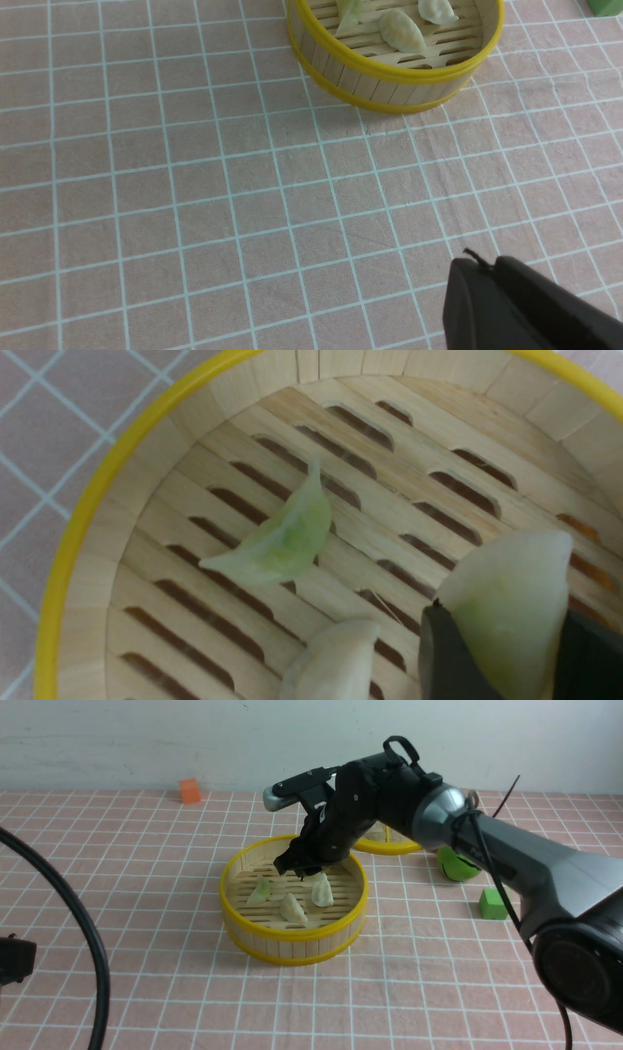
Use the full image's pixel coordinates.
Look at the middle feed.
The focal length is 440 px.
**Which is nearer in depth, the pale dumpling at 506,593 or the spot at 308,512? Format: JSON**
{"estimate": "pale dumpling at 506,593"}

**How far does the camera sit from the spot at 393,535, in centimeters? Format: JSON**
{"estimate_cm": 17.5}

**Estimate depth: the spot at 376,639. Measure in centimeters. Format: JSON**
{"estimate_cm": 16.6}

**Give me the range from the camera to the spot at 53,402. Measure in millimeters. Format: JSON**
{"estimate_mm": 221}

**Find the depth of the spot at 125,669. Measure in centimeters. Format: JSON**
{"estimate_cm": 16.6}

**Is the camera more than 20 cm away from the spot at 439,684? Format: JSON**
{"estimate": false}

